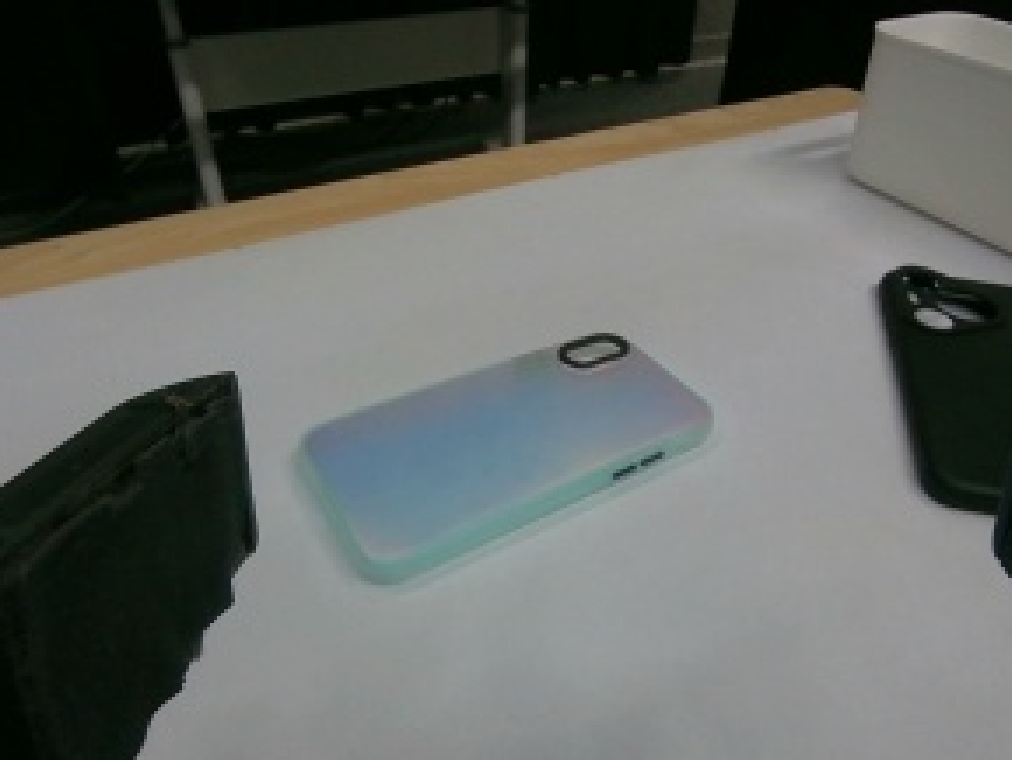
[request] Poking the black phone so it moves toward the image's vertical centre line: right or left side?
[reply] right
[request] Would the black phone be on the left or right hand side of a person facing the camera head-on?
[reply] left
